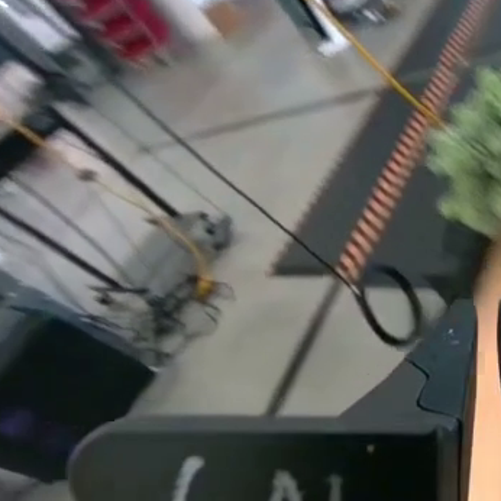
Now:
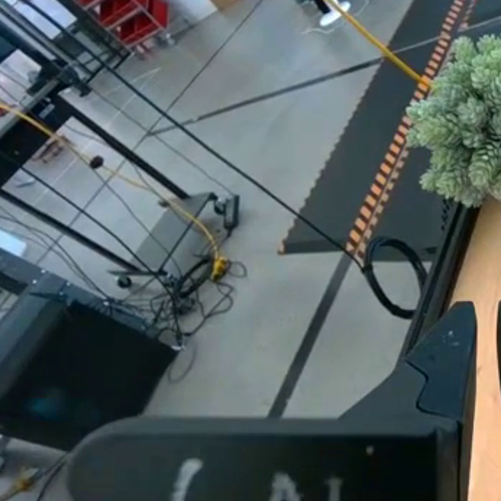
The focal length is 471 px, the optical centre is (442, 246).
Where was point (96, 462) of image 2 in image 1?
on the gripper
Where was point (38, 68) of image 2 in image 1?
[34, 80]
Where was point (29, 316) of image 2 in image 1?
[3, 330]
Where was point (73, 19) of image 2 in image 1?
[74, 35]
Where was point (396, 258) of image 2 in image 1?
[388, 285]
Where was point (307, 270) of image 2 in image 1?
[296, 293]
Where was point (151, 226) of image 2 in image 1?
[137, 243]
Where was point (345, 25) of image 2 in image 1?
[345, 52]
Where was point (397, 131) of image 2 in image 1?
[393, 158]
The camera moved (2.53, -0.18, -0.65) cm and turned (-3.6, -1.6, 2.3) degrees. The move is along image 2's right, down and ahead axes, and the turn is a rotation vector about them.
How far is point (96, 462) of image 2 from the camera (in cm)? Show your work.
Match in image 1: it moves with the camera, so can't triangulate
Estimated depth ≈ 3.6 cm
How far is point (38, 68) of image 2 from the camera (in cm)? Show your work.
Match in image 1: (34, 80)
Lens distortion: too large to triangulate
Estimated depth ≈ 202.7 cm
